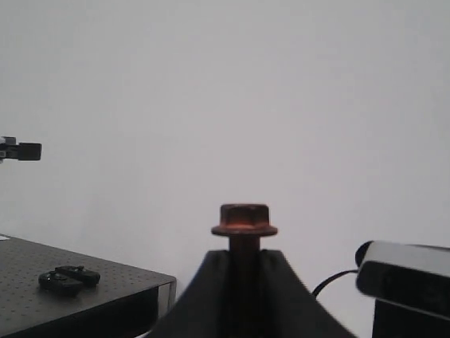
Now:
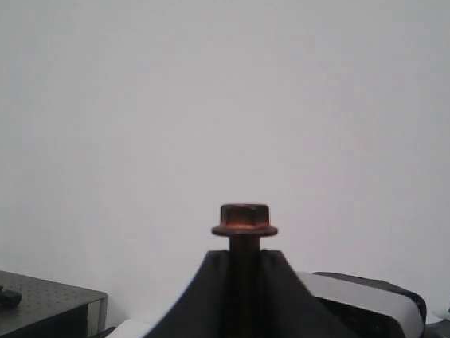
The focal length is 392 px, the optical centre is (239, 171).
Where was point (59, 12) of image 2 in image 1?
[131, 10]
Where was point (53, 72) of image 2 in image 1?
[127, 68]
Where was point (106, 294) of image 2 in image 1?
[175, 278]
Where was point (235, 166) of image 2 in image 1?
[300, 155]
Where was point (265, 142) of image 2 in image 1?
[331, 130]
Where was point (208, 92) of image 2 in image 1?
[272, 81]
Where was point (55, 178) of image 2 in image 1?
[128, 168]
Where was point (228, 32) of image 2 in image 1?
[294, 19]
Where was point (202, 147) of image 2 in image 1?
[266, 137]
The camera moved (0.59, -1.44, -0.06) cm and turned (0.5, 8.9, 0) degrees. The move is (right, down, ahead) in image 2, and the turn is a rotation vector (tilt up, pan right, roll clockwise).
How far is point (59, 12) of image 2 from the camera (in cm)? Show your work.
In image 1: (131, 10)
Lens distortion: small
Without the rotation = (131, 10) rotated by (-0.5, -8.9, 0) degrees = (63, 5)
Parallax in y = 5 - 12 = -7 px, too small to triangulate
Depth ~ 87.3 cm
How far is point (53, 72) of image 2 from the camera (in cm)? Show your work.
In image 1: (127, 68)
Lens distortion: small
Without the rotation = (127, 68) rotated by (-0.5, -8.9, 0) degrees = (58, 66)
Parallax in y = 66 - 72 = -6 px, too small to triangulate
Depth ~ 87.6 cm
